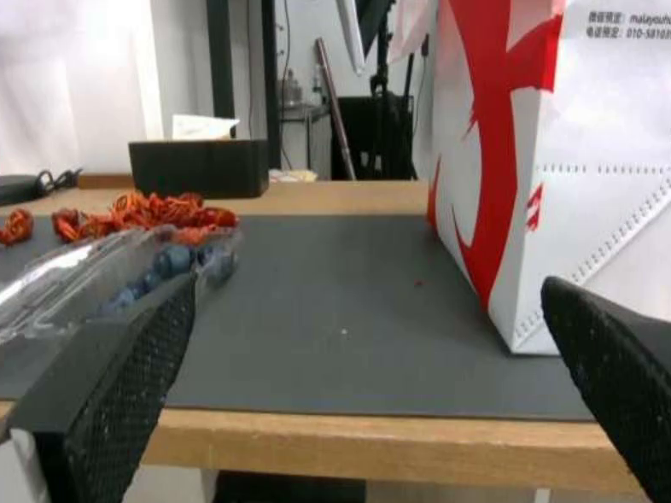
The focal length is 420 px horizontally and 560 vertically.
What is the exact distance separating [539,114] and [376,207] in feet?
1.379

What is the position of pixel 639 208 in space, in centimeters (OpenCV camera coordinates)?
(19.2, -2.0, 26.0)

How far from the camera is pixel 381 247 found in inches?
19.42

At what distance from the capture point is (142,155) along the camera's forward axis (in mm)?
728

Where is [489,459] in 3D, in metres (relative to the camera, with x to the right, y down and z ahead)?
(0.083, 0.084, 0.219)

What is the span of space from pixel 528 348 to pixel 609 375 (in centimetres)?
20.5

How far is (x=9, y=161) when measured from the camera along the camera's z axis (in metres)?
0.919

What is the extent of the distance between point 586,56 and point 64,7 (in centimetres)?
96.1

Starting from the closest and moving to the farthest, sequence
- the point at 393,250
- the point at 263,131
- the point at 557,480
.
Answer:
the point at 557,480
the point at 393,250
the point at 263,131

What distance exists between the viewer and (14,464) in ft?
0.194

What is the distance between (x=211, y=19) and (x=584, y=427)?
0.965 meters

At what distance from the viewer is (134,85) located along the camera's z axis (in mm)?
825

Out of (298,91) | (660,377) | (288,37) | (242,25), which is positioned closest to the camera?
(660,377)

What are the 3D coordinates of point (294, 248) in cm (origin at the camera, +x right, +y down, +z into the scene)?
(-4.8, -0.1, 49.3)

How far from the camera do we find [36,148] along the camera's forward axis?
0.909 meters

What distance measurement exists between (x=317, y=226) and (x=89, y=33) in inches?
24.99

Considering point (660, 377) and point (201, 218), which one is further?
point (201, 218)

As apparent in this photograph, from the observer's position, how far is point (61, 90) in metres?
0.877

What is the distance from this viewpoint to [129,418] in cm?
8.2

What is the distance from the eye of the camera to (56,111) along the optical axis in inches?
34.96

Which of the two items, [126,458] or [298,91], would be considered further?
[298,91]

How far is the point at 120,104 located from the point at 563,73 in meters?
0.834

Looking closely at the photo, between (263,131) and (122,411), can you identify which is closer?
(122,411)
